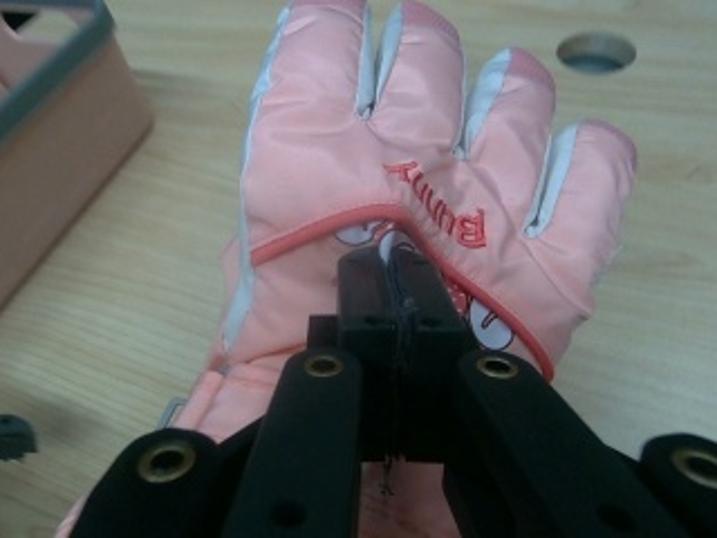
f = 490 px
Question: Give me the depth of the glove seen at (397, 135).
Answer: Around 132 millimeters.

Question: Depth order question: does pixel (180, 36) come after pixel (706, 283) going away from the camera?
Answer: Yes.

Question: At what distance from the camera does pixel (290, 113) appear?
Answer: Around 127 millimeters.

Question: Need to know how much deeper pixel (115, 227) is than pixel (397, 290).
Answer: Around 214 millimeters.

